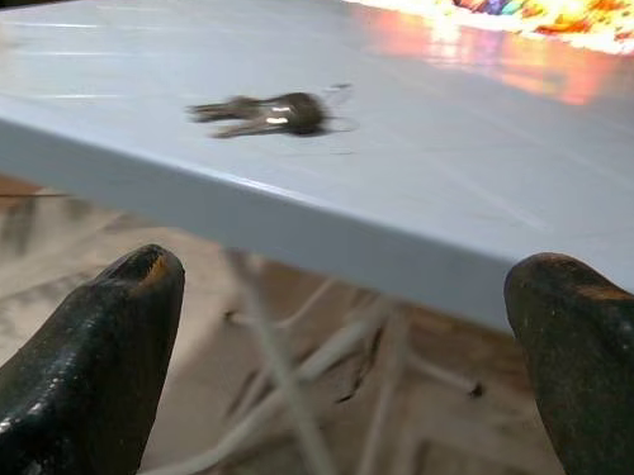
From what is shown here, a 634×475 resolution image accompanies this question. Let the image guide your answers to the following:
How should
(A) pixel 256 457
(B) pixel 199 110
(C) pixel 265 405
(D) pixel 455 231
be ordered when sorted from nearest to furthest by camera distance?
(D) pixel 455 231 < (B) pixel 199 110 < (C) pixel 265 405 < (A) pixel 256 457

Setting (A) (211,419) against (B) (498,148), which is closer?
(B) (498,148)

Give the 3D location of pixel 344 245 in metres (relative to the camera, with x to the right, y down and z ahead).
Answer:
(0.014, 0.004, 0.260)

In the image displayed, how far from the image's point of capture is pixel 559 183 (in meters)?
0.32

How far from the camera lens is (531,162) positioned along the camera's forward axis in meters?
0.34

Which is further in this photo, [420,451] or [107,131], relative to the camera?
[420,451]

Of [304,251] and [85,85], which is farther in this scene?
[85,85]

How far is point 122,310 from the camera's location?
0.07 metres

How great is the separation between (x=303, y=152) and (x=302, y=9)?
0.53 meters

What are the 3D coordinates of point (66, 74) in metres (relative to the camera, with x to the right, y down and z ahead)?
(-0.178, -0.116, 0.358)

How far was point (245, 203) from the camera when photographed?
0.867 ft

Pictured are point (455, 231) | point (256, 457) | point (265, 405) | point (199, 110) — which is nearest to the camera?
point (455, 231)

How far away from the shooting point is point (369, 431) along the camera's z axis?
0.96 meters

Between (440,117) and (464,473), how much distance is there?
0.75 metres

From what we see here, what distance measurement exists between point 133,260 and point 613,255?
0.23 m

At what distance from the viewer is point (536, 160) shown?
13.54 inches

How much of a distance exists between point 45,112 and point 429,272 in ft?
0.78

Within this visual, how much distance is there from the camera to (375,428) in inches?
36.90

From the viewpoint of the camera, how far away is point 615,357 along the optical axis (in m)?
0.07

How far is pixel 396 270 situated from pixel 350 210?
0.04 m

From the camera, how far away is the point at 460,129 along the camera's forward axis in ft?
1.23

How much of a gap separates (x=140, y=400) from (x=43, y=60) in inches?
15.15

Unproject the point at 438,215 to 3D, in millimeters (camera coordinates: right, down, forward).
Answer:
(60, -11, 256)
